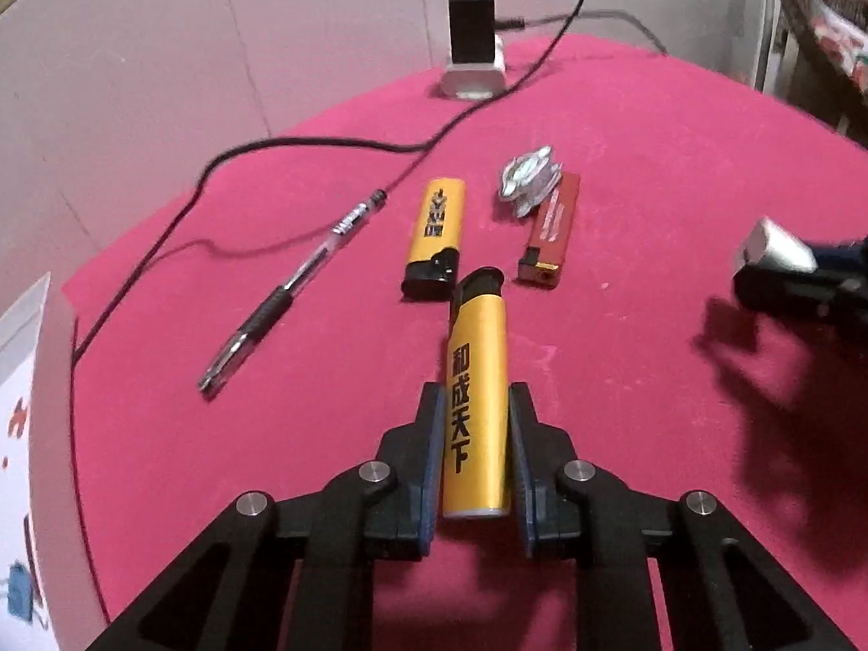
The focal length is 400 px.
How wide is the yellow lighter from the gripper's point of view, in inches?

0.7

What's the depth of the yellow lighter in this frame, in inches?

4.4

